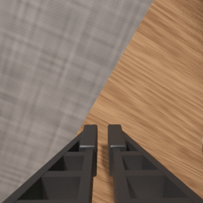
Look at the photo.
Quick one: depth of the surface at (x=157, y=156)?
134 mm.
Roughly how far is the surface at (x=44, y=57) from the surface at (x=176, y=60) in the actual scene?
81 mm.
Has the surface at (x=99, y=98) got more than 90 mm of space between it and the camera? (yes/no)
Yes.
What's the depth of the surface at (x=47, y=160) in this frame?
136 mm.
